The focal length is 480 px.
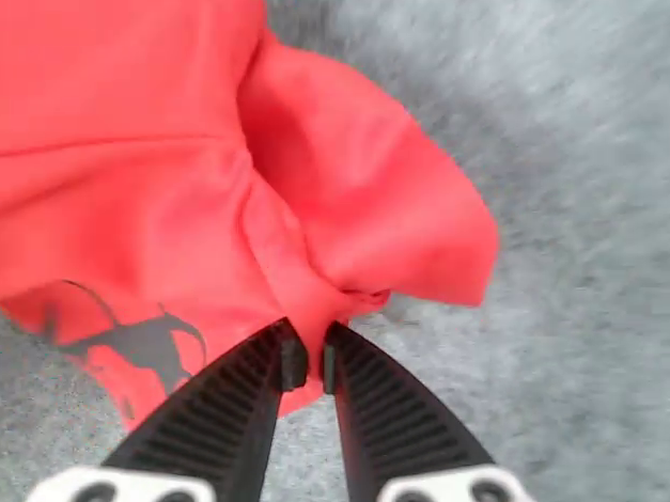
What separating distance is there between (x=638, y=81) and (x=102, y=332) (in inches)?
8.79

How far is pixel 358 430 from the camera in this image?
9.4 centimetres

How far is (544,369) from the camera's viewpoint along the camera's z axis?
21.8cm

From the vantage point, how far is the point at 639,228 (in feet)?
0.635

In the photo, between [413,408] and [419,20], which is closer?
[413,408]

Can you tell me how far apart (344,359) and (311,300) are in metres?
0.024

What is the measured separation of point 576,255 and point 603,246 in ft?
0.036

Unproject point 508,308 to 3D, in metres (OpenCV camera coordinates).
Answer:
(0.075, 0.025, 0.206)

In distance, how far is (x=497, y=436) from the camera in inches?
9.09

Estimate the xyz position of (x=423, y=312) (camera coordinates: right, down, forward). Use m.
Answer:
(0.038, 0.026, 0.206)

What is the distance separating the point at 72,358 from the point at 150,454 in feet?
0.491

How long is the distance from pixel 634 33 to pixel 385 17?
3.44 inches

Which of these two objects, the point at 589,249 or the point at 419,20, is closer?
the point at 419,20

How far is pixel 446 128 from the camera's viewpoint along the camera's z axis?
0.584 ft

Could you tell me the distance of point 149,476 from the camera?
7.5 centimetres

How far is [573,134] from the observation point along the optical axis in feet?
0.588

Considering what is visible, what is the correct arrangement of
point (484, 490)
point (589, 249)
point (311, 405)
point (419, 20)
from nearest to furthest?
point (484, 490), point (419, 20), point (589, 249), point (311, 405)

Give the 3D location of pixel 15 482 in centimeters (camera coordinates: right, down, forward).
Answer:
(-15.6, 11.3, 23.6)

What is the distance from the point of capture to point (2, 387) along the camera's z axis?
21.7 cm

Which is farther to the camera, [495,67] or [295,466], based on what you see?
[295,466]

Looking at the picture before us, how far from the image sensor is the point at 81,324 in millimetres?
192

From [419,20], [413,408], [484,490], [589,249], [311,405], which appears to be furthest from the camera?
[311,405]

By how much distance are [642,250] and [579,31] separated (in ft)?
0.304
